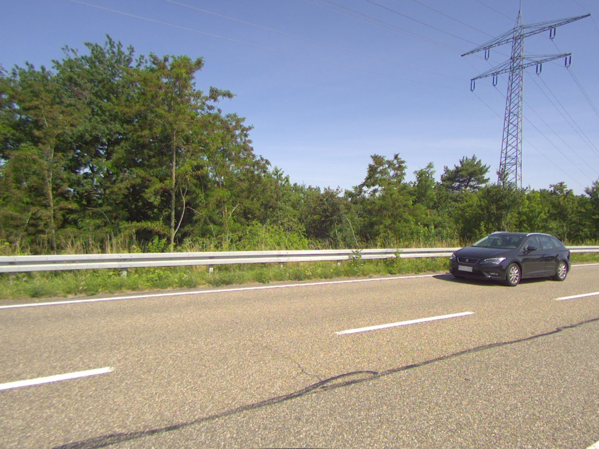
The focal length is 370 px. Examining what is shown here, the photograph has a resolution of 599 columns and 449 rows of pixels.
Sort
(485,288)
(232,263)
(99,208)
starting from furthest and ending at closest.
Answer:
(99,208) → (232,263) → (485,288)

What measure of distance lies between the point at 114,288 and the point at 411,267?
8923mm

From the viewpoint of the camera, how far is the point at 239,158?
21250mm

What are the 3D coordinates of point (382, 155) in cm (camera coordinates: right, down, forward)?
(498, -401, 2222)

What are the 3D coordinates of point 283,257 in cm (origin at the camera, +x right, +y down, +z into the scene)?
(-44, 88, 1026)

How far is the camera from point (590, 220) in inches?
1379

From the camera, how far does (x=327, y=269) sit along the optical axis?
1061 cm

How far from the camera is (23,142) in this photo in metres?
17.0

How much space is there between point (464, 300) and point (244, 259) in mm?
5288

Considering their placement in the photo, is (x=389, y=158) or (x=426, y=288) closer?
(x=426, y=288)

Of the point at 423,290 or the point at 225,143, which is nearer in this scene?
the point at 423,290

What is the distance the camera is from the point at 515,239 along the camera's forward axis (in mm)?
12227

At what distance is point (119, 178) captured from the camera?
1686 cm

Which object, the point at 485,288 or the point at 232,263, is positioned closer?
the point at 485,288

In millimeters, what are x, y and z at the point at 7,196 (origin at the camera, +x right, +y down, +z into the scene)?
(-13028, -1207, 16321)

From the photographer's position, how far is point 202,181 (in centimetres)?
2184

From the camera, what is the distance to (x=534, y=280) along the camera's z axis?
10.5 m

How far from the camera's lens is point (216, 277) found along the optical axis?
891cm

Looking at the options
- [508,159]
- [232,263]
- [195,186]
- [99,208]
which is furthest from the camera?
[508,159]

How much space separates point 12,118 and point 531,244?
78.1ft

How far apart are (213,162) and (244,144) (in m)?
2.04

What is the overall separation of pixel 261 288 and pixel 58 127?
13601mm

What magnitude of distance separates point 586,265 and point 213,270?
49.2ft
